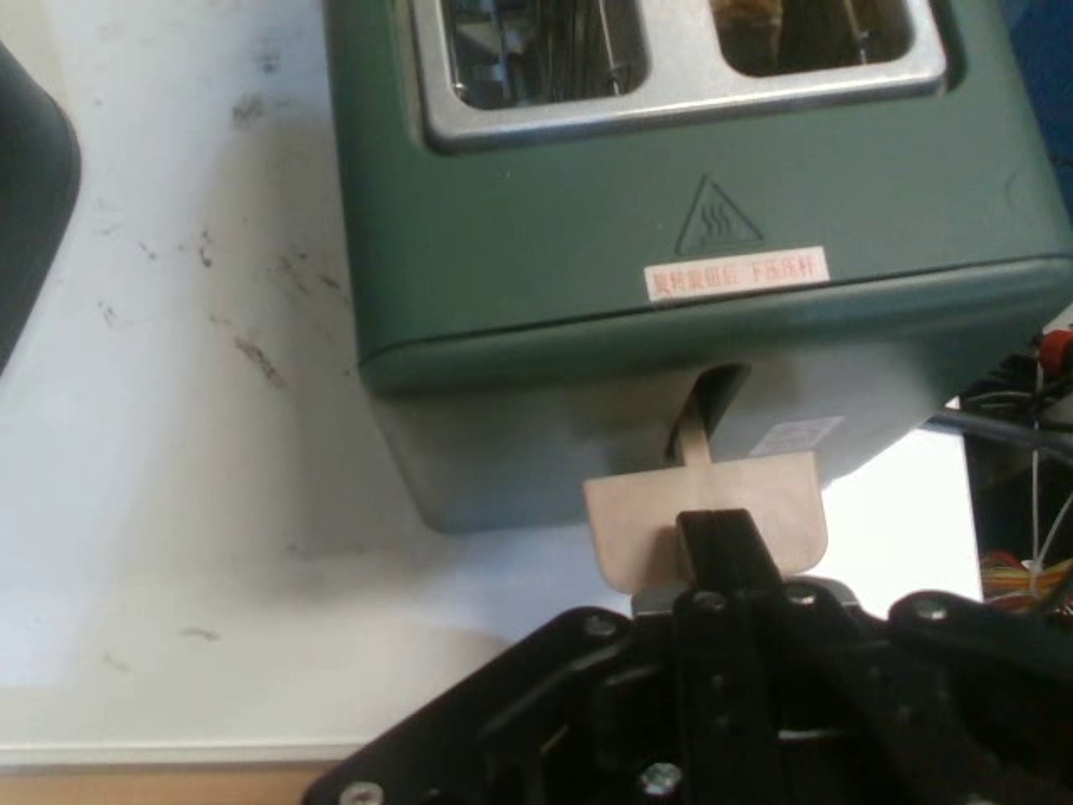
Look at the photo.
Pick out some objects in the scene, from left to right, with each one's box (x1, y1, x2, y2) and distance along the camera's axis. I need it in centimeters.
1. black plastic object: [0, 44, 80, 371]; 31.6 cm
2. green toaster: [325, 0, 1073, 532]; 16.8 cm

